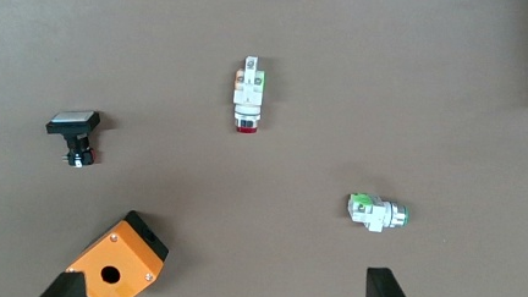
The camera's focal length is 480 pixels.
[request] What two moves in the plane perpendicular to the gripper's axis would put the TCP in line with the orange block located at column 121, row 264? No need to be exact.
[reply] To center the orange block located at column 121, row 264 on the tool axis, the gripper moves 5 in left and 6 in down.
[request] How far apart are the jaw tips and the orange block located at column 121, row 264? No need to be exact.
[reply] The orange block located at column 121, row 264 sits 15 in from the gripper's fingertips.
